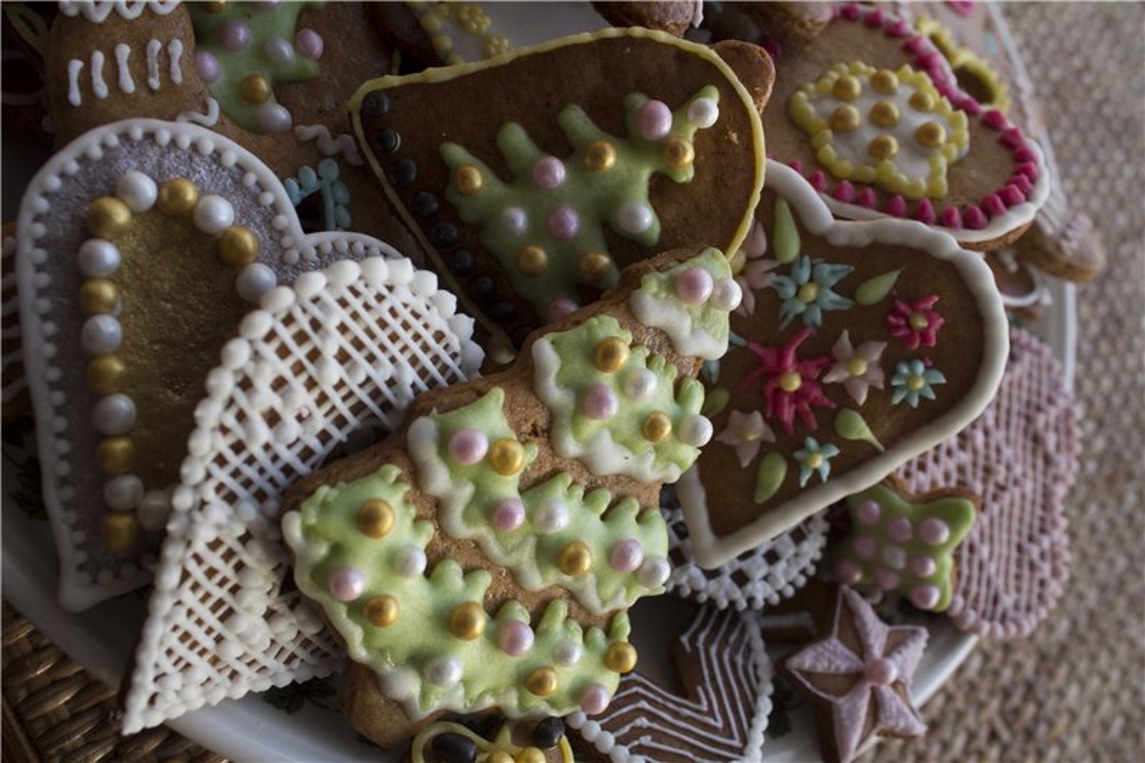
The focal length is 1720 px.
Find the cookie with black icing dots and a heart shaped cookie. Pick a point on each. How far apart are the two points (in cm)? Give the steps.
Cookie with black icing dots: pixel (566, 163), depth ≈ 30.6 cm
Heart shaped cookie: pixel (140, 322), depth ≈ 27.8 cm
Difference across the image ≈ 7.5 cm
Depth difference = 30.6 - 27.8 = 2.8 cm
Total distance = √(difference across the image² + depth difference²) = √(7.5² + 2.8²) = 8.0 cm
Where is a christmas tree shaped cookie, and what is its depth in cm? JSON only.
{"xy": [515, 511], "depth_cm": 27.7}
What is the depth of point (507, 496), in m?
0.278
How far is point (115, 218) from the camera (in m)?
0.275
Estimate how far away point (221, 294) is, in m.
0.284
